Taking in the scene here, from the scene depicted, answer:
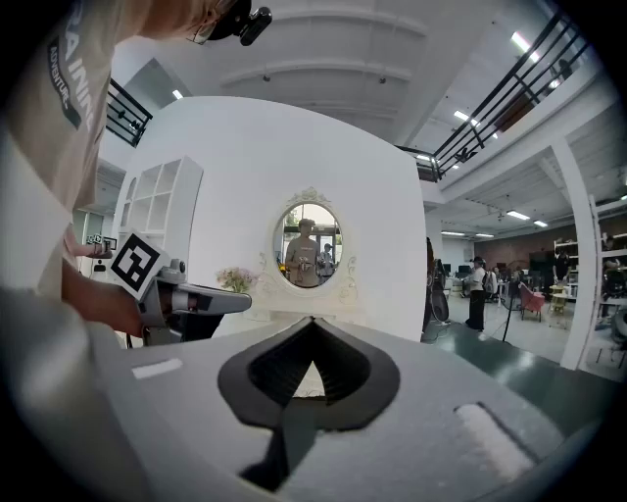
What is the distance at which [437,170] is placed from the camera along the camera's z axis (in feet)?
8.309

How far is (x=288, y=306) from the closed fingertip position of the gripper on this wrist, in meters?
0.875

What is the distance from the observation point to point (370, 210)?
965 mm

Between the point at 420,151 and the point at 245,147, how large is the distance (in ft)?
12.125

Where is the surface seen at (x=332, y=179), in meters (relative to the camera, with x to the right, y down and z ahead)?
(0.140, -0.486, 0.990)

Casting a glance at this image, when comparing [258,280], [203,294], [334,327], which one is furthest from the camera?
[258,280]

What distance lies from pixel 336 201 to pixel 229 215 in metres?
0.798

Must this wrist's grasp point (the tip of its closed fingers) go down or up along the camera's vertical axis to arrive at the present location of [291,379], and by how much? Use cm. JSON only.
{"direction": "down", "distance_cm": 3.6}

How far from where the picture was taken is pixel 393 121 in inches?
127.05

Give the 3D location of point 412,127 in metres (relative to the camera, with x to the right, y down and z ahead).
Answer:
(2.936, -3.534, 3.123)

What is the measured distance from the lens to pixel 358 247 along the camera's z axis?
947 millimetres

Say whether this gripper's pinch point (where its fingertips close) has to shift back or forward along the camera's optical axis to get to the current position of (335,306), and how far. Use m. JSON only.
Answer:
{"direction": "forward", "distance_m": 0.782}

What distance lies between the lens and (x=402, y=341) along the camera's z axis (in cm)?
6.9

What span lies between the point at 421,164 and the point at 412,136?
1507 millimetres

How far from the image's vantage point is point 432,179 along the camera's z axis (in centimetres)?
259.8

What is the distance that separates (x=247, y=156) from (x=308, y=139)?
20.46 inches

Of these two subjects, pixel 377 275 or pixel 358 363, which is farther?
pixel 377 275

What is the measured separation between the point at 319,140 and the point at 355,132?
32.1 centimetres

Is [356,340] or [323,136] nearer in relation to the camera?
[356,340]

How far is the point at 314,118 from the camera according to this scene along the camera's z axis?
106.6 cm

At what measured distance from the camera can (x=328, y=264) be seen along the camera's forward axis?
0.952 meters

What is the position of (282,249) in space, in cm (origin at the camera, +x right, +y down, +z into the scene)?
(-20.4, 0.8, 98.5)

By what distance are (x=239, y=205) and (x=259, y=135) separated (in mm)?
671

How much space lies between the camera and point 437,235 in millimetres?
3608

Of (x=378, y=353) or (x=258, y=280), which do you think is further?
(x=258, y=280)

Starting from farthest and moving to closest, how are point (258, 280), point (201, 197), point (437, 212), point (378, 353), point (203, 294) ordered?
point (437, 212)
point (201, 197)
point (258, 280)
point (203, 294)
point (378, 353)

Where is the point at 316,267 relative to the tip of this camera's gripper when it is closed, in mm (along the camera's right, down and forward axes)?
(33, 70, 852)
